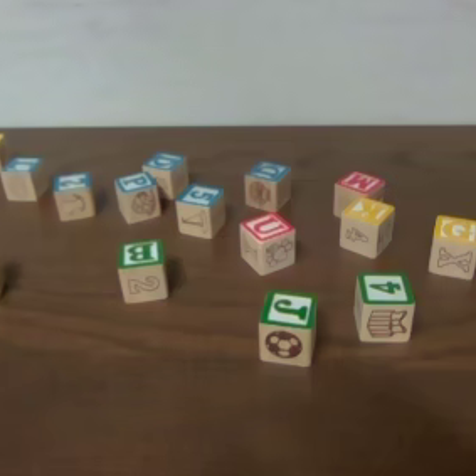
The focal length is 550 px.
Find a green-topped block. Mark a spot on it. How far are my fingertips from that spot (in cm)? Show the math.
Where the fingertips would meet: pixel (230, 403), depth: about 9.5 cm
Green-topped block: pixel (384, 306), depth: about 31.7 cm
Ahead = object depth - fingertip depth = 31.7 - 9.5 = 22.2 cm
Right of the fingertips: about 8.9 cm
Down from the fingertips: about 2.6 cm
Distance = sqrt(ahead^2 + right^2 + down^2) = sqrt(22.2^2 + 8.9^2 + 2.6^2) = 24.1 cm
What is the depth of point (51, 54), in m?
0.61
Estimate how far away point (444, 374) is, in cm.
30.8
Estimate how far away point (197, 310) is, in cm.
36.4
